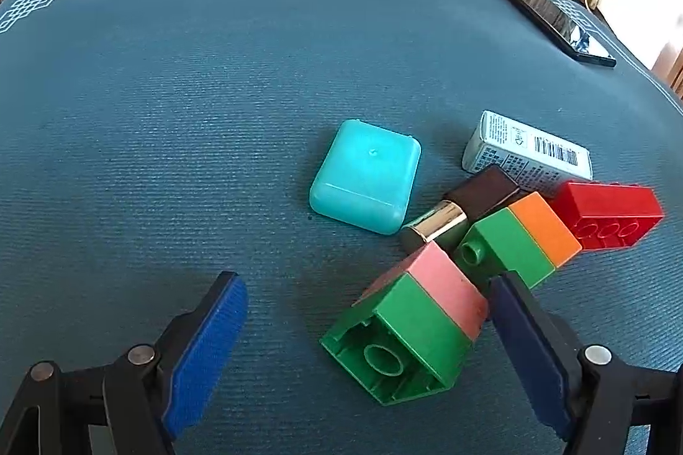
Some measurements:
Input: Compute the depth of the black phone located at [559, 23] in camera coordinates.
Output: 35.7 centimeters
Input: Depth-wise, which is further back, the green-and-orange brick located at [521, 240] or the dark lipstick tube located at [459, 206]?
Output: the dark lipstick tube
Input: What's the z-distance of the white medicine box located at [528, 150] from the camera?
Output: 17.1 centimeters
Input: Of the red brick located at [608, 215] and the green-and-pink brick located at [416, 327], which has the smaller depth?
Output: the green-and-pink brick
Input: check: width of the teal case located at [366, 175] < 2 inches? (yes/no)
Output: yes
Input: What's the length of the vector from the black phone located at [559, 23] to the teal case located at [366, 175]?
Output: 33.7 centimeters
